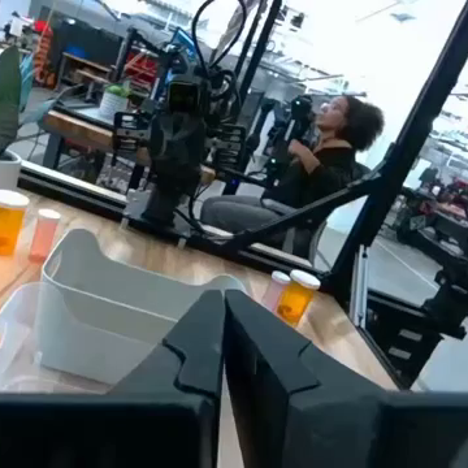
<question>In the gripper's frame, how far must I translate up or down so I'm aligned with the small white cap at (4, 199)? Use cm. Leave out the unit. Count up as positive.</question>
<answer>-6.9</answer>
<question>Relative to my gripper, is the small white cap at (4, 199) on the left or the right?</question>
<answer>left</answer>
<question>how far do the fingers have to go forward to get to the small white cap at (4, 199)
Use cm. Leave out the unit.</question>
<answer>37.4</answer>
